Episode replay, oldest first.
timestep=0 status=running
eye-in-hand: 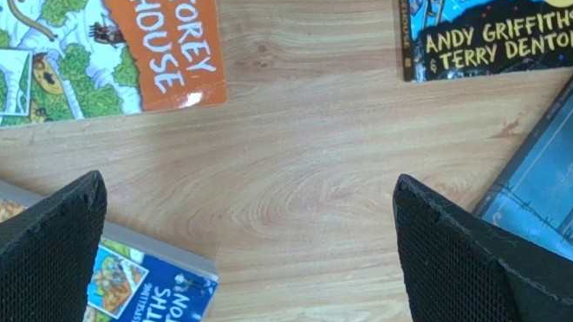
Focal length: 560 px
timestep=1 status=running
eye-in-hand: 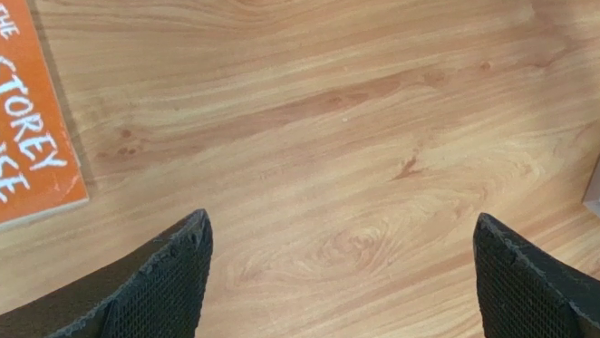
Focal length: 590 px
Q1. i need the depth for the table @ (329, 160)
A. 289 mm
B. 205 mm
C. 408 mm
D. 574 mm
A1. C

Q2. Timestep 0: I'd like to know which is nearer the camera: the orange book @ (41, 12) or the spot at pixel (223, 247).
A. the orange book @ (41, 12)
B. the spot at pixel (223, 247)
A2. A

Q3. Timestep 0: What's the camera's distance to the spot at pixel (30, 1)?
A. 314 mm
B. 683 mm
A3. A

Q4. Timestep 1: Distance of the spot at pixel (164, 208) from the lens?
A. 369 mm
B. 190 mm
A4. A

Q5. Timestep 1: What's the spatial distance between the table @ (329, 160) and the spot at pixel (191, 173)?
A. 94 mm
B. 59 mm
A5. A

